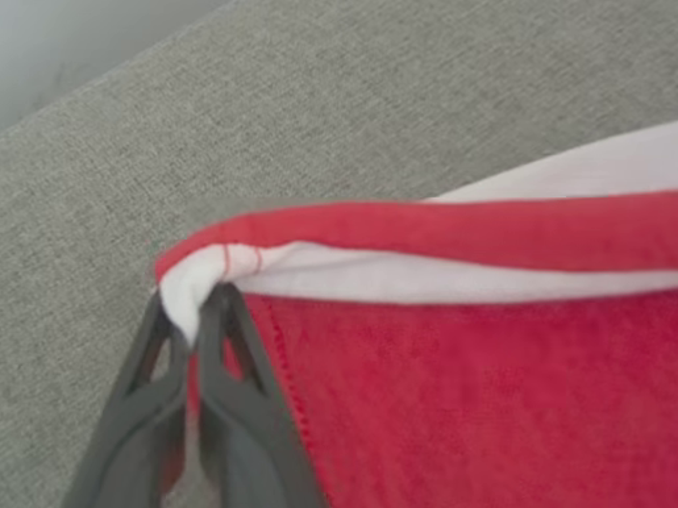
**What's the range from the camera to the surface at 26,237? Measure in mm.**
140 millimeters

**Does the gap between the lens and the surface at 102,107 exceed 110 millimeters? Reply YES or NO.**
YES

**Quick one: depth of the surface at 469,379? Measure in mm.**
130 millimeters

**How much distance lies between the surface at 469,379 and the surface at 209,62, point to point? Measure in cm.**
10.4 centimeters

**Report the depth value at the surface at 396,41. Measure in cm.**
17.1 centimeters

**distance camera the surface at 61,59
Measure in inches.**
11.3 inches

